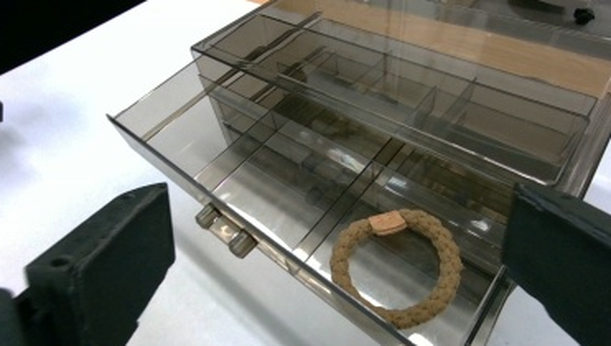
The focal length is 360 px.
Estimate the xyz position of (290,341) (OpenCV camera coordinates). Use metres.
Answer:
(-0.009, 0.100, 0.213)

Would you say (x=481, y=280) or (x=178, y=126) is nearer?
(x=481, y=280)

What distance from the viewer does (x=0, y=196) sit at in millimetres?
324

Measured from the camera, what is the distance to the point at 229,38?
25.2 centimetres

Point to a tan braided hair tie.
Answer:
(448, 259)

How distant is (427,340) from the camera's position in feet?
0.666

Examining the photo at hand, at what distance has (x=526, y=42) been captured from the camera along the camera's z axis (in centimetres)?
21.6

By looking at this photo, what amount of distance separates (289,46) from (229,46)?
4.8cm

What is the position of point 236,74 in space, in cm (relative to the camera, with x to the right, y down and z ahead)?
(-4.5, -6.4, 23.4)

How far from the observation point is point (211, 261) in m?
0.254

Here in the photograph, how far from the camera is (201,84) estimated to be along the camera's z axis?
0.254 metres

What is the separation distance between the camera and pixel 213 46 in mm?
244

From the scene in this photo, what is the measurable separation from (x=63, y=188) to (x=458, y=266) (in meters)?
0.331

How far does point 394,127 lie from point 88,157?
30.7 cm

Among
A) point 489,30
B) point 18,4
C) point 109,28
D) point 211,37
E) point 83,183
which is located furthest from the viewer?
point 18,4

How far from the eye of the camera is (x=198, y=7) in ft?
1.759

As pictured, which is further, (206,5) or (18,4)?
(18,4)

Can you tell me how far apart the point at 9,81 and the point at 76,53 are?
0.088 meters
